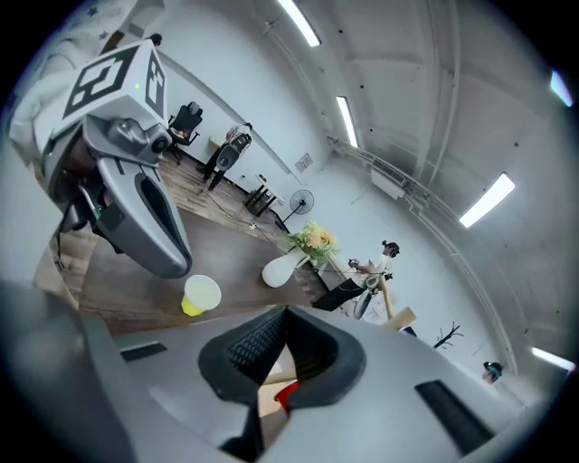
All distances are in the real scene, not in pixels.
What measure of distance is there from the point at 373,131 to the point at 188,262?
367.3 cm

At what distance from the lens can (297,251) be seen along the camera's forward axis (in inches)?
18.93

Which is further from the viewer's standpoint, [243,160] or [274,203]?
[274,203]

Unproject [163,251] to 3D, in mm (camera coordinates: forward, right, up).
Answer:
(74, -86, -10)

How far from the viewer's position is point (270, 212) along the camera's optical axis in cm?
430.6

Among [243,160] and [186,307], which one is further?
[243,160]

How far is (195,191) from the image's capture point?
1.891m

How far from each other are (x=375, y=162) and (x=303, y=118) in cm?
202.5

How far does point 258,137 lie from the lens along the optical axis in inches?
107.97

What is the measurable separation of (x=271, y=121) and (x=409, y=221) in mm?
3850

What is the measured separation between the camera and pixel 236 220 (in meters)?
2.362

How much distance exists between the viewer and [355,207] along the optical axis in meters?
3.256

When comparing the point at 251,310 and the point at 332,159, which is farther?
the point at 332,159

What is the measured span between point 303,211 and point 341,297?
8.543 feet

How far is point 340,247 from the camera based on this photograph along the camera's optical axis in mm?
3215

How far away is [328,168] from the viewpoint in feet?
13.071

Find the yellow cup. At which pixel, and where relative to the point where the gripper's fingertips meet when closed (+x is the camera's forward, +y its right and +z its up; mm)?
[201,295], offset (112, -156, -55)

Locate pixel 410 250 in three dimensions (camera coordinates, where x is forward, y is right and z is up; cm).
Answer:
(235.0, 260.5, -28.7)
